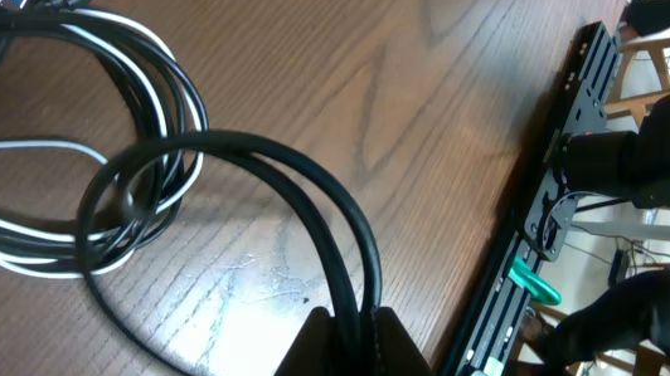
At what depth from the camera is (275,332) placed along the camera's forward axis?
0.888 ft

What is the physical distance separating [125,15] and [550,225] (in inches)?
15.24

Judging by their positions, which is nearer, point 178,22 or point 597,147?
point 178,22

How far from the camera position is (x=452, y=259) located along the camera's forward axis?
36.0cm

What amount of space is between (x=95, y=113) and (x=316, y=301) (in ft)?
0.58

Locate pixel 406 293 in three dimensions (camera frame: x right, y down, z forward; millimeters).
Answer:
(58, 86, 330)

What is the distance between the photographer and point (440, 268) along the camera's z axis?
35.1 centimetres

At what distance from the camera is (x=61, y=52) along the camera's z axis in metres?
0.21

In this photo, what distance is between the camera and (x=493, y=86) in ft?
1.29

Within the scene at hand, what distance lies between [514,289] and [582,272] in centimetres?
201.5

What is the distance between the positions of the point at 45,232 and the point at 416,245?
248 millimetres

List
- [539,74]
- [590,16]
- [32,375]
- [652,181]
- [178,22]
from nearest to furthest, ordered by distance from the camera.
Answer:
[32,375] → [178,22] → [652,181] → [539,74] → [590,16]

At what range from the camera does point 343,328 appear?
0.267ft

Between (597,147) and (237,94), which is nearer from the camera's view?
(237,94)

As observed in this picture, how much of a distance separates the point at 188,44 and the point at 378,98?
0.14m

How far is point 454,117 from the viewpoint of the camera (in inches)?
14.27

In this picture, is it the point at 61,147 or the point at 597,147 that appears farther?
the point at 597,147

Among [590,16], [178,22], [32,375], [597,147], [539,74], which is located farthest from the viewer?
[590,16]

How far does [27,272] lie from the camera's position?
7.85 inches

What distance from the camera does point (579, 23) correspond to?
0.49 metres

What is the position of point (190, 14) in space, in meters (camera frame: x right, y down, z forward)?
(-0.085, -0.103, 0.244)

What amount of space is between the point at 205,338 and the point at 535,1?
1.507ft

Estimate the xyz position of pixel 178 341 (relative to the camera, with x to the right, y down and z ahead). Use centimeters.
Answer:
(-9.0, 8.8, 23.9)
